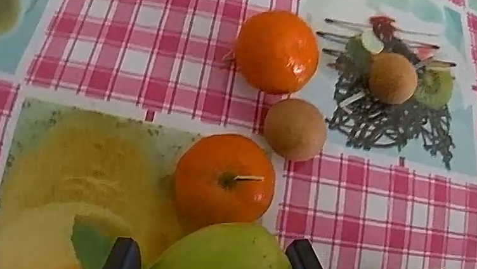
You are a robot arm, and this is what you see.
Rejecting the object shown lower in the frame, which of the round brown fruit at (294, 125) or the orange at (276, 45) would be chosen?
The orange
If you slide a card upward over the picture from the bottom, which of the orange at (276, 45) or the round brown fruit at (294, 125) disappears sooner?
The round brown fruit
